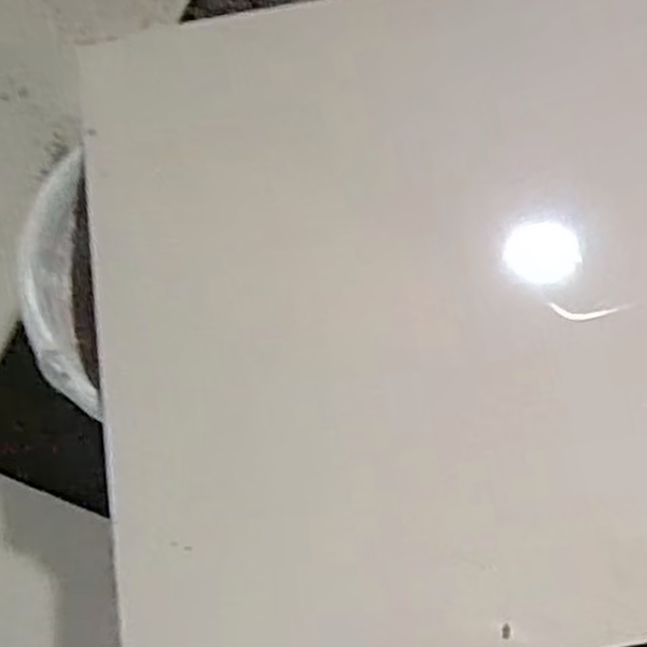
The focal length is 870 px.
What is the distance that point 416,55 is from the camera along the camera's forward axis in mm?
680

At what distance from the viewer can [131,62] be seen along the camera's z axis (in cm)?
63.0

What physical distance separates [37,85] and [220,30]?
0.600ft

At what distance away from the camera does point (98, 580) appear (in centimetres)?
63.1

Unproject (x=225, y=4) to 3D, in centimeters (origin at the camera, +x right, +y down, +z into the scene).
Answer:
(-9.0, -29.5, 79.2)

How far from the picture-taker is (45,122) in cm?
71.6

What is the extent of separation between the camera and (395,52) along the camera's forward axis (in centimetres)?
67.6

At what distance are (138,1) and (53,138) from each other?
0.144 metres

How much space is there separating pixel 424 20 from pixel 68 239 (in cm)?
31.5

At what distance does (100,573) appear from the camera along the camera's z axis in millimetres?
633

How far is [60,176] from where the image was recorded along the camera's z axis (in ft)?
1.984

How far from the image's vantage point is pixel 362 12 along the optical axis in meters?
0.646

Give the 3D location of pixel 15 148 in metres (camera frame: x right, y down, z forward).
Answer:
(-0.254, -0.145, 0.711)

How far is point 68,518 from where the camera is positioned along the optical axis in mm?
636

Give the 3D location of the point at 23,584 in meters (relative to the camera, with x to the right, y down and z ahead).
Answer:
(-0.214, 0.186, 0.625)
